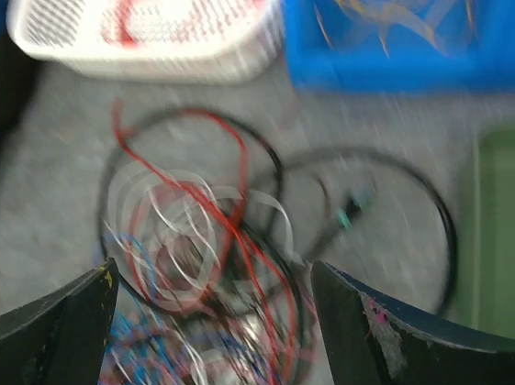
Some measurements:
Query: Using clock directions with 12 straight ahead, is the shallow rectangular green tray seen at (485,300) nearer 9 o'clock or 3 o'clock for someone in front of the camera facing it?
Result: 9 o'clock
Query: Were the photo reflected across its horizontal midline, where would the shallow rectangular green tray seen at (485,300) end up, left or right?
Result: right
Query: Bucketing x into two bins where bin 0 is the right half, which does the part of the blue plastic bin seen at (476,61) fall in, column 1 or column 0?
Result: column 0
